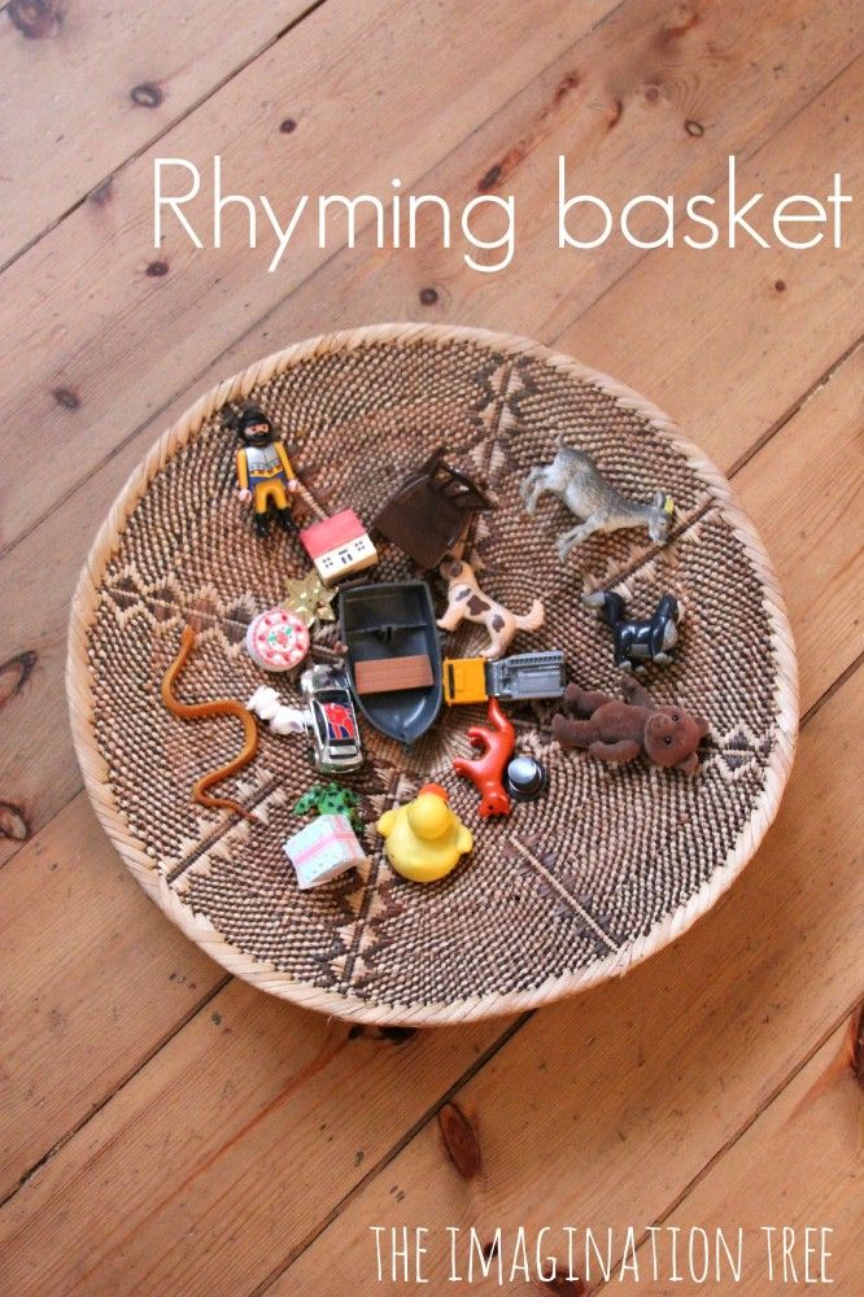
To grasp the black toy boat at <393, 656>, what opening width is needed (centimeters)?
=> Approx. 5.6 centimeters
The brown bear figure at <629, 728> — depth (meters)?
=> Approx. 1.135 meters
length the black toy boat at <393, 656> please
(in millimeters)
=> Approx. 94 millimeters
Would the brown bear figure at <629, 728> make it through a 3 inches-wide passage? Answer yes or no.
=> Yes
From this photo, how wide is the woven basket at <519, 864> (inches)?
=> Approx. 16.2 inches
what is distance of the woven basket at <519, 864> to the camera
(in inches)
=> Approx. 45.2 inches
